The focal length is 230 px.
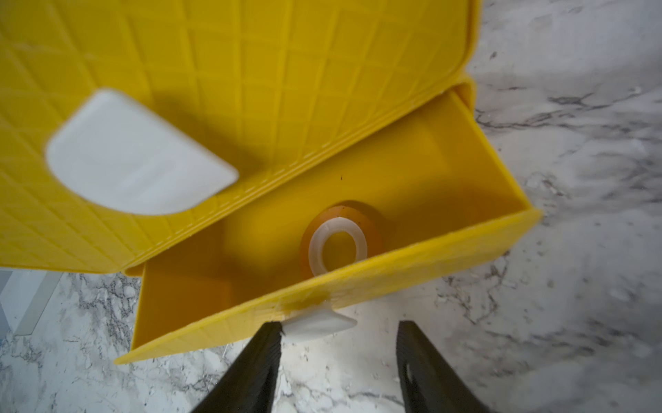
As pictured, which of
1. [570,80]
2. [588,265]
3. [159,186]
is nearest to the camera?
[159,186]

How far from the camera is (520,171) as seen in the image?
0.407ft

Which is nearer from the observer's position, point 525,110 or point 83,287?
point 525,110

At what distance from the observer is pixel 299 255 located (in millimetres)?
153

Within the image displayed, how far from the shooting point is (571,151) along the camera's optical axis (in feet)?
0.383

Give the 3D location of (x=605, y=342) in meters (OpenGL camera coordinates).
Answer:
(0.110, -0.051, -0.092)

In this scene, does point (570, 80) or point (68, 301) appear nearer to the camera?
point (570, 80)

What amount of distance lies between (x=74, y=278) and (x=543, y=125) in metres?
0.520

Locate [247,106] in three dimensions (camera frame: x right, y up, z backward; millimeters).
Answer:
(-22, 25, -62)

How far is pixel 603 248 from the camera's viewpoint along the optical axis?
0.101 meters

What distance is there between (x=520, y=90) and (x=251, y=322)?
18.7 cm

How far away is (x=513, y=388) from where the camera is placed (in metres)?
0.100

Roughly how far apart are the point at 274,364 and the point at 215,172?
0.227 feet

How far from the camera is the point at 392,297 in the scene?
13.2cm

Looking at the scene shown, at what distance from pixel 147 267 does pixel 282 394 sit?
0.348 feet

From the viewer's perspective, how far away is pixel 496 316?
0.360ft

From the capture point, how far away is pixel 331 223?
0.487 feet

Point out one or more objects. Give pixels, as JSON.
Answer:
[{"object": "orange transparent tape", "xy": [336, 240]}, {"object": "drawer", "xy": [430, 247]}]
